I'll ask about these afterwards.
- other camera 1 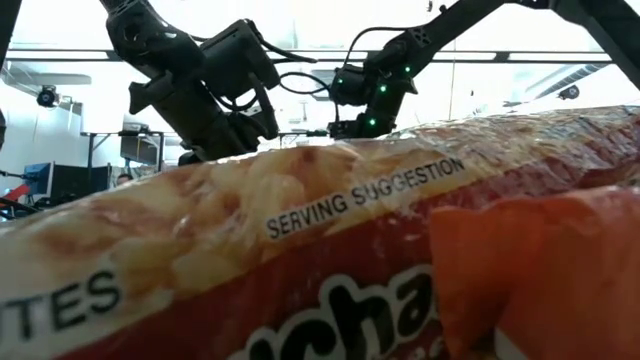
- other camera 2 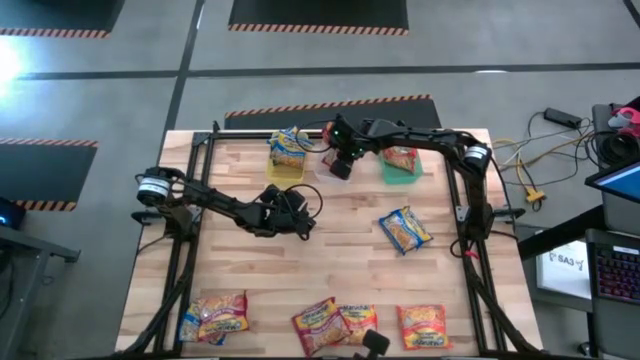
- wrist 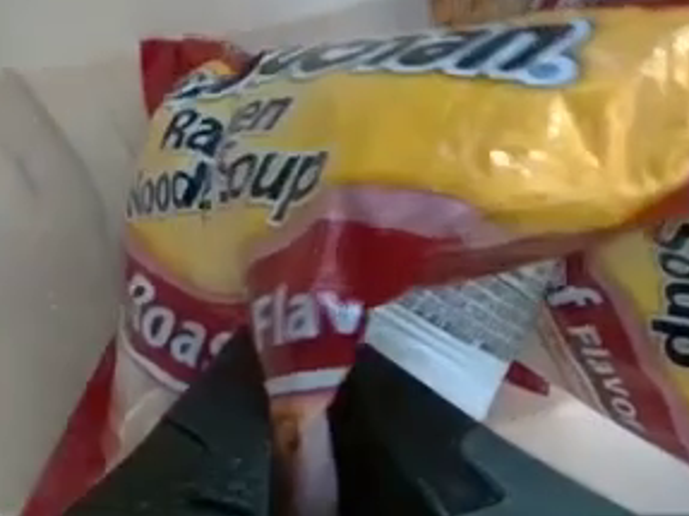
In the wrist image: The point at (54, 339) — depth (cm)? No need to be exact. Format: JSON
{"value_cm": 17}
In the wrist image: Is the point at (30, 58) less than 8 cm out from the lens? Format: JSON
{"value": false}
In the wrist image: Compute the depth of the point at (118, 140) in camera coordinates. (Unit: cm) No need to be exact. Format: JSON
{"value_cm": 18}
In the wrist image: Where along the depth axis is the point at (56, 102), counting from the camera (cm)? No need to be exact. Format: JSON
{"value_cm": 17}
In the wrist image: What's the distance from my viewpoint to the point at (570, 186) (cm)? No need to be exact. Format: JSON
{"value_cm": 8}
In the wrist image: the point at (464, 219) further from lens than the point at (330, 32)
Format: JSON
{"value": false}
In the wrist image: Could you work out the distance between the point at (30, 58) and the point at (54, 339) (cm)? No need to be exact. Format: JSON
{"value_cm": 7}
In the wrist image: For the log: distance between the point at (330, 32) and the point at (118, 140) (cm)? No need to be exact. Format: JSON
{"value_cm": 6}
